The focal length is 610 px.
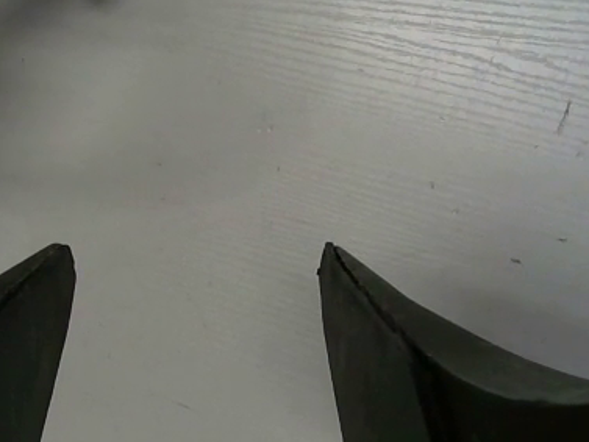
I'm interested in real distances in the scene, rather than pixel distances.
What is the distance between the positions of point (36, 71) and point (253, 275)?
0.202 meters

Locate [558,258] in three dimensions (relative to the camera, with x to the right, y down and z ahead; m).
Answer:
(0.120, 0.017, 0.296)

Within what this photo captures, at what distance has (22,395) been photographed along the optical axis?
0.355ft

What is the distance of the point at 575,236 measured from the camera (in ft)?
0.961

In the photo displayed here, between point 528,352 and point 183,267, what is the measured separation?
190 millimetres

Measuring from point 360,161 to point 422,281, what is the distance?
6.8cm

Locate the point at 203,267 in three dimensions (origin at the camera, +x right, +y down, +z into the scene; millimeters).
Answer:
(-54, 28, 362)

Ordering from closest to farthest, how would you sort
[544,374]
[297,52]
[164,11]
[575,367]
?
[544,374] → [575,367] → [297,52] → [164,11]

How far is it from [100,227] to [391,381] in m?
0.324

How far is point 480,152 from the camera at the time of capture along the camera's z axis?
302mm

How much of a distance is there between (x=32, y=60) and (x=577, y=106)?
324mm

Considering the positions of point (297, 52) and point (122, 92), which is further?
point (122, 92)

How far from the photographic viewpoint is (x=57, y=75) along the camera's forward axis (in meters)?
0.384

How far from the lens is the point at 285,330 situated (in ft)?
1.142

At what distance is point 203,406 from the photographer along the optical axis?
0.372 m

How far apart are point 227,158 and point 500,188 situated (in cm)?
14.5

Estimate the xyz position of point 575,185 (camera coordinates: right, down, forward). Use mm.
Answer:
(126, -17, 290)

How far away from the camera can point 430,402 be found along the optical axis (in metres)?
0.077

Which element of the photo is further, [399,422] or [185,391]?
[185,391]

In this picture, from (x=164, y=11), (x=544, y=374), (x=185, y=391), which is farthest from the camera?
(x=185, y=391)

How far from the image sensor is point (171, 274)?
14.57 inches

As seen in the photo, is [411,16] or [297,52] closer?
[411,16]

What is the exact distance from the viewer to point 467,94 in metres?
0.301
